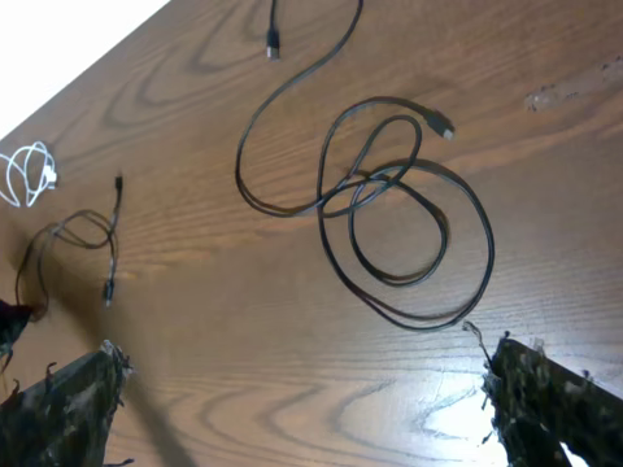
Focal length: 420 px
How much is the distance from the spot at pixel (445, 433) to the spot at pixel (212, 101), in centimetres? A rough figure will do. 46 centimetres.
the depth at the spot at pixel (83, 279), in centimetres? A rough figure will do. 69 centimetres.
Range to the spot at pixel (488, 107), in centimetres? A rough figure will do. 38 centimetres.
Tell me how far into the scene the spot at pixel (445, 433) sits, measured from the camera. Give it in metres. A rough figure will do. 0.41 metres.
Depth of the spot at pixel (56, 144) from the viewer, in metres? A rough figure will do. 0.71 metres.
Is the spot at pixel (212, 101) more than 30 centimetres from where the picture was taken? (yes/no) Yes.
